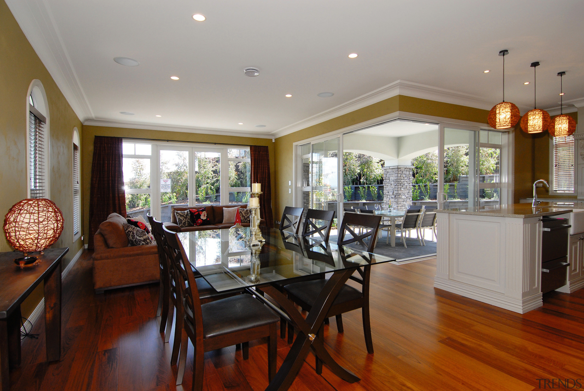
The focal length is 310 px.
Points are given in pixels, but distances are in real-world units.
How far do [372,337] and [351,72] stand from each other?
114 inches

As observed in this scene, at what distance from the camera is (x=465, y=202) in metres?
5.17

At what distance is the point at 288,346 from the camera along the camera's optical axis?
222 centimetres

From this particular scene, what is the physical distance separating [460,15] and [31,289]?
11.0 feet

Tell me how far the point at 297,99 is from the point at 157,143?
3.65m

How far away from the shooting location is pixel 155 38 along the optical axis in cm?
286

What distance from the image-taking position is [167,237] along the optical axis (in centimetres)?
166

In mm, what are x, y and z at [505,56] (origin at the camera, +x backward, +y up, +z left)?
(-3311, 1490, -2279)

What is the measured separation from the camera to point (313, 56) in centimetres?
328

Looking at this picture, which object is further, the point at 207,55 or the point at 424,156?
the point at 424,156

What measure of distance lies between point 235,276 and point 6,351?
95 centimetres

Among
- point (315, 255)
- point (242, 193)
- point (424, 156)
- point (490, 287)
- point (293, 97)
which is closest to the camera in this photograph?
point (315, 255)

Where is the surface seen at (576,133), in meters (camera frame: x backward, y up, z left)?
(-5.15, 1.03, -4.72)

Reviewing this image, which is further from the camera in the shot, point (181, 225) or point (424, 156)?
point (424, 156)

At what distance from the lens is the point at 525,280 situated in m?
2.81

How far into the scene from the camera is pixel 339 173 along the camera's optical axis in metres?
5.51

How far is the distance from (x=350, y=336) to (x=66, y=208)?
4228 mm

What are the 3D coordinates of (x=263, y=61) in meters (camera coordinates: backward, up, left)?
(-3.39, 1.46, 0.32)

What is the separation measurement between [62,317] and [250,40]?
309cm

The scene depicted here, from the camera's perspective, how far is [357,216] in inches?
96.0

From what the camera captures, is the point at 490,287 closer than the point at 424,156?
Yes

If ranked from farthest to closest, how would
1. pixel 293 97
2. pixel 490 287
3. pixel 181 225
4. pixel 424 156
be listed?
1. pixel 424 156
2. pixel 181 225
3. pixel 293 97
4. pixel 490 287

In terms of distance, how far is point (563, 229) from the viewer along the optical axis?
319 cm
